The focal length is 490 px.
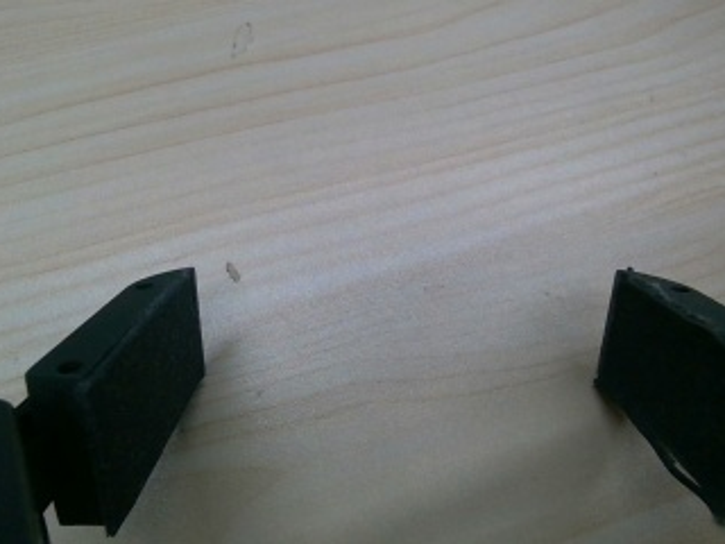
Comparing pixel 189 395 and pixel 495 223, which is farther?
pixel 495 223

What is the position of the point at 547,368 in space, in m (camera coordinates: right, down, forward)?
(0.038, 0.020, 0.102)

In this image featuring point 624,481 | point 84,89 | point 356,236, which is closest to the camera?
point 624,481

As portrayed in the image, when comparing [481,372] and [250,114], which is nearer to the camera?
[481,372]

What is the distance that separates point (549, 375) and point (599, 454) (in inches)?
0.67

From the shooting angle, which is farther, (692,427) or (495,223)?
(495,223)

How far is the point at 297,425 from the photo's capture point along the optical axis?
9.7 centimetres

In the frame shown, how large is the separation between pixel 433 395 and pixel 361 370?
1.6 cm

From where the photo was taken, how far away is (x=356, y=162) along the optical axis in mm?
128

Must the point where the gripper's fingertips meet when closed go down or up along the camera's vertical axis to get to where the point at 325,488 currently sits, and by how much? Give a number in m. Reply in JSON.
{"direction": "down", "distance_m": 0.033}

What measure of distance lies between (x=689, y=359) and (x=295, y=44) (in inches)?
5.23

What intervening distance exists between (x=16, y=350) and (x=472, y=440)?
0.098 metres

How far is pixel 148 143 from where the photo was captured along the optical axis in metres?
0.132

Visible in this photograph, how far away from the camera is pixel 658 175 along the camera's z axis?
0.410 ft

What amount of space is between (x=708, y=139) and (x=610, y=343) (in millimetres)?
80

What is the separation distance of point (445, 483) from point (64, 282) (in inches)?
3.72

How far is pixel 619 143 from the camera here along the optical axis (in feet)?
0.427

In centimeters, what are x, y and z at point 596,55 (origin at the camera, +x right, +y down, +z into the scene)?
(7.0, -6.5, 14.7)

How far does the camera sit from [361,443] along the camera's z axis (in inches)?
3.74

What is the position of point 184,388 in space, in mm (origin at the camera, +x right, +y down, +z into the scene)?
(-32, 21, 88)

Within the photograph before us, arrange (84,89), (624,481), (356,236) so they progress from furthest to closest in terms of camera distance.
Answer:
(84,89) → (356,236) → (624,481)

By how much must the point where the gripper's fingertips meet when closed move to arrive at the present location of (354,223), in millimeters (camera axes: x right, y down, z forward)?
(-10, -19, 6)

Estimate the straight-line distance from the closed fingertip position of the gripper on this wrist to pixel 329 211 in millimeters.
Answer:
29

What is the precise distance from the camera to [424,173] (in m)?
0.126

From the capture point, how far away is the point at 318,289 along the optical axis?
0.111 meters

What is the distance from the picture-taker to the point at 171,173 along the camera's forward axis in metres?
0.127

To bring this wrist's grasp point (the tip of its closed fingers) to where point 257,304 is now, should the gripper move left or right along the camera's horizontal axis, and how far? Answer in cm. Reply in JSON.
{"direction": "left", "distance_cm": 3.2}
